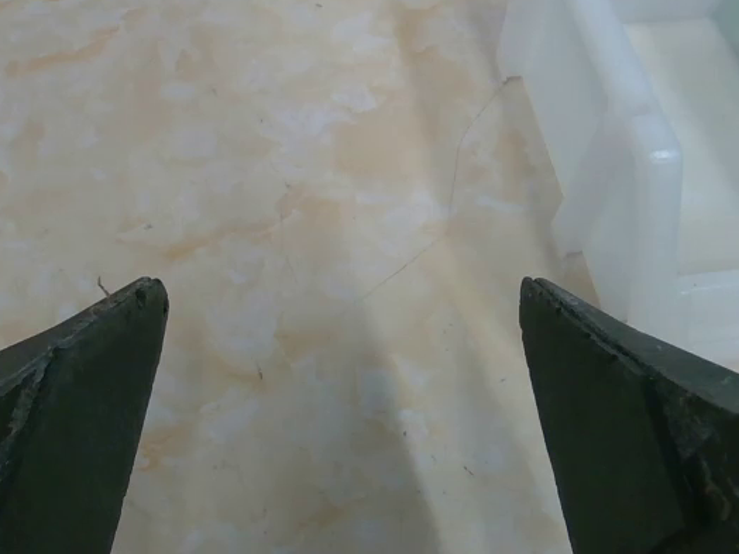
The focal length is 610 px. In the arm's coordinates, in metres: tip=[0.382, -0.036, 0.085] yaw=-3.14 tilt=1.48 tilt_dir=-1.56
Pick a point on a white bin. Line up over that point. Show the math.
White bin: pixel (714, 40)
Spot straight below the gripper: (356, 388)
Offset right in the image ≈ 0.168 m
Offset up in the image ≈ 0.159 m
Image right, in the arm's axes = (cos(yaw), sin(yaw)) = (cos(-3.14), sin(-3.14)) = (-1.000, -0.002)
Image up, in the arm's axes = (-sin(yaw), cos(yaw)) = (0.002, -1.000)
Move = offset right · image right + offset up · image up = 0.168 · (-1.000, -0.002) + 0.159 · (0.002, -1.000) = (-0.168, -0.159) m
New position = tip + move = (0.382, -0.036) + (-0.168, -0.159) = (0.214, -0.195) m
Distance to move = √((-0.168)² + (-0.159)²) = 0.231 m
Already lined up (within 0.02 m)? 0.231 ≥ 0.02, so no
